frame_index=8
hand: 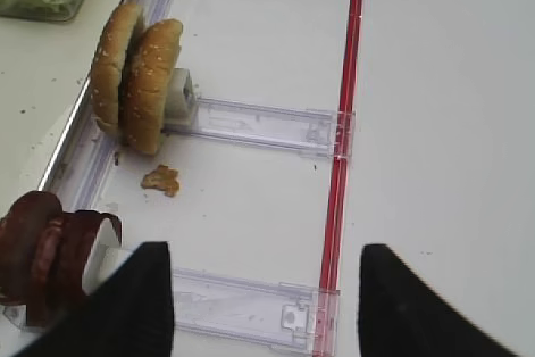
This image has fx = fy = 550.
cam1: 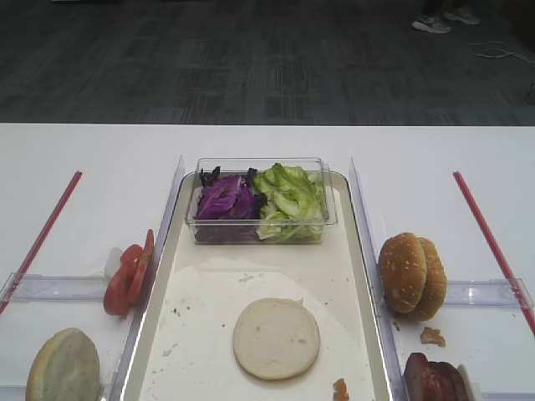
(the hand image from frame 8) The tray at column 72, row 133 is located 30.1 centimeters from the end effector's fingertips.
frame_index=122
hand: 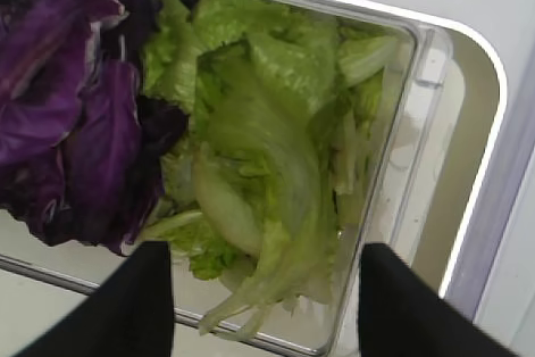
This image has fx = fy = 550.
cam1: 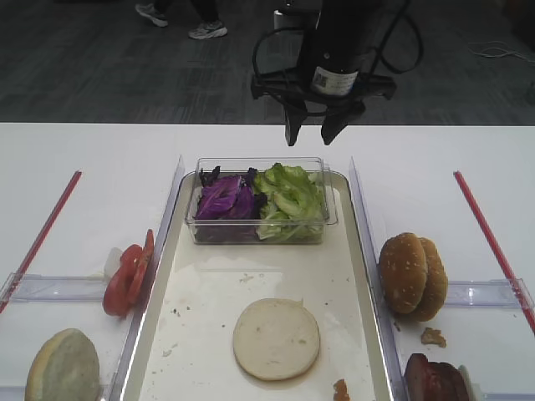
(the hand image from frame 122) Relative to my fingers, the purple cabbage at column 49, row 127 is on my left.
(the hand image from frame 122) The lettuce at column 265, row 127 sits 9.5 centimeters from the gripper's fingertips.
